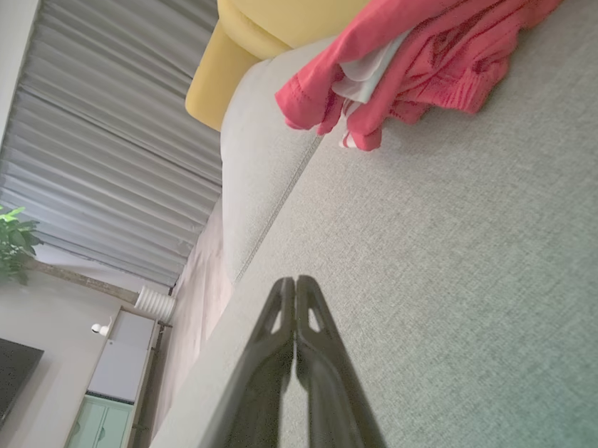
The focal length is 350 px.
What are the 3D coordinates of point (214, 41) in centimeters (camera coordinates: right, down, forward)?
(-60.3, -128.9, 259.6)

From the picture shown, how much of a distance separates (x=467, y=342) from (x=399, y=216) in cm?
9.1

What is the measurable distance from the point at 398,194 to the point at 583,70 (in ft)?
0.346

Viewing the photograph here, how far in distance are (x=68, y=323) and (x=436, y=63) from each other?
347.8 cm

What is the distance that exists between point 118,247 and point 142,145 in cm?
120.7

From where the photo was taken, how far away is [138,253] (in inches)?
158.09

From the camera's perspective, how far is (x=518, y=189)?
16.0cm

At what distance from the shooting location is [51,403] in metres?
2.210

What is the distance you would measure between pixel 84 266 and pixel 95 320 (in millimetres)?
886

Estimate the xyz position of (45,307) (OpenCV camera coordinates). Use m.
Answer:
(-2.183, 0.712, 2.877)

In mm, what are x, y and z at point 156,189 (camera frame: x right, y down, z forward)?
(-1525, -370, 3770)

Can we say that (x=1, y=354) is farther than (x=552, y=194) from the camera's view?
Yes

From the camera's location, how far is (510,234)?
6.02 inches

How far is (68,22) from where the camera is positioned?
10.141ft

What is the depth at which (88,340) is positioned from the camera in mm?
2813

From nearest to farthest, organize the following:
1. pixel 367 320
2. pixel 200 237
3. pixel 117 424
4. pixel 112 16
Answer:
1. pixel 367 320
2. pixel 117 424
3. pixel 112 16
4. pixel 200 237

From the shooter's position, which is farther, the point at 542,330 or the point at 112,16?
the point at 112,16

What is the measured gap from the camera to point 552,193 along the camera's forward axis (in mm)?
146

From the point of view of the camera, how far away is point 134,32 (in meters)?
3.214

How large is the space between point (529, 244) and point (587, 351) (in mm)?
46

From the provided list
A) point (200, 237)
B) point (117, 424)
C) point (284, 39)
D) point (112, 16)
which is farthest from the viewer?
point (200, 237)

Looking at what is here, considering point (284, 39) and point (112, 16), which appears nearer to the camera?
point (284, 39)

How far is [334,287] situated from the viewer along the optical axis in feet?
0.797
